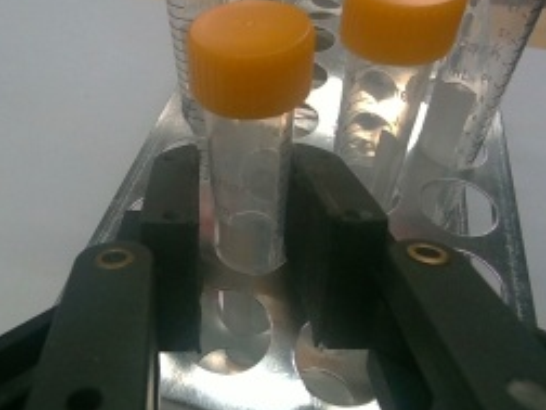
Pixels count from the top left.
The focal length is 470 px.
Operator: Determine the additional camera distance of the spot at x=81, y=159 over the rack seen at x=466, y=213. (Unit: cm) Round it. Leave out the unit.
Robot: 10
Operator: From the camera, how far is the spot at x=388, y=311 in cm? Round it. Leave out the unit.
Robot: 8
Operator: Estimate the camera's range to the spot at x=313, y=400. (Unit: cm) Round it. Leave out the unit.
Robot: 9
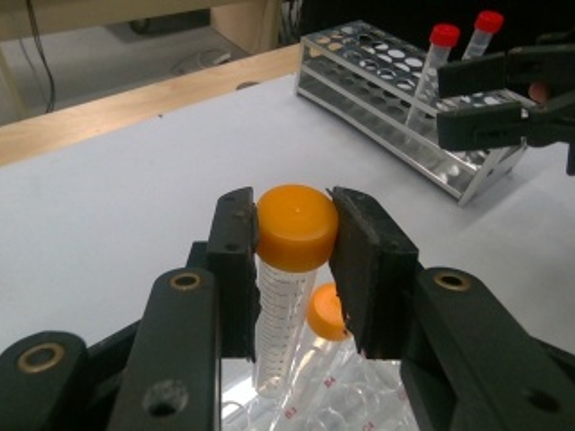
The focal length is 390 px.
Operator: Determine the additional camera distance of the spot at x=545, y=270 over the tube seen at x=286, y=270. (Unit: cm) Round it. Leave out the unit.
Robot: 24
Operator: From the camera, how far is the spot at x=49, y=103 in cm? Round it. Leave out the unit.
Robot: 151
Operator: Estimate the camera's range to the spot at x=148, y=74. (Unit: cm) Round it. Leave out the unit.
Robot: 182
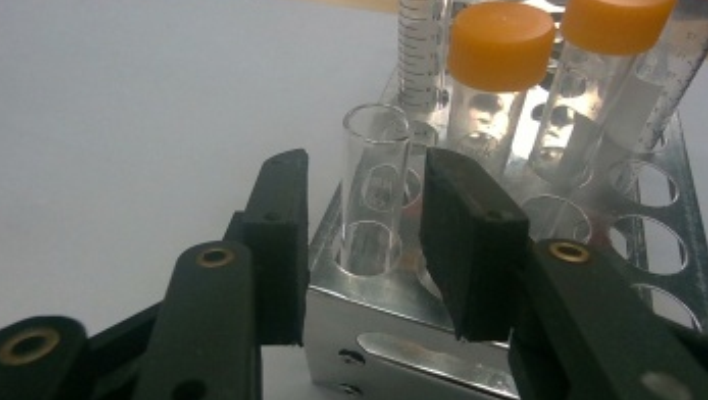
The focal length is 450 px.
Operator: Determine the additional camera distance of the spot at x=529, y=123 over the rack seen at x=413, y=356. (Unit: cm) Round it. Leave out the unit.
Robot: 3
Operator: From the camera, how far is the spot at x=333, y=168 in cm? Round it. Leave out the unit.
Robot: 24
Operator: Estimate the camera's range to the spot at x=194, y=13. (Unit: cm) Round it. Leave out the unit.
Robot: 36
